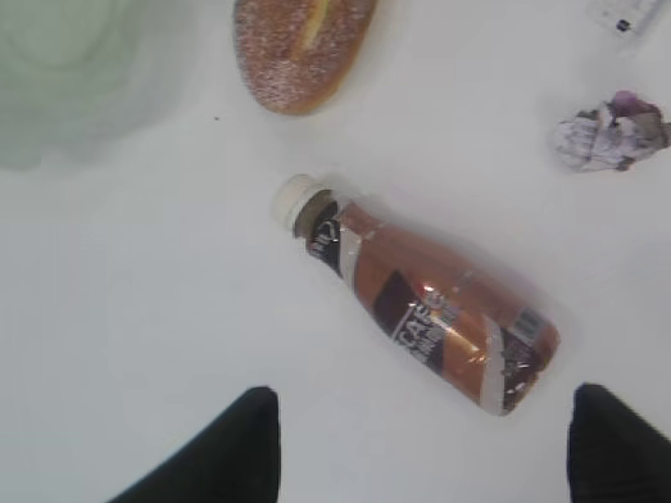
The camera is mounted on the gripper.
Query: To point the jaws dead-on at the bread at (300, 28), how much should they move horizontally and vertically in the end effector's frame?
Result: left: 5.9 centimeters, up: 6.9 centimeters
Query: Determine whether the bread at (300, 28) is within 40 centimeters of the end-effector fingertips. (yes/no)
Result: yes
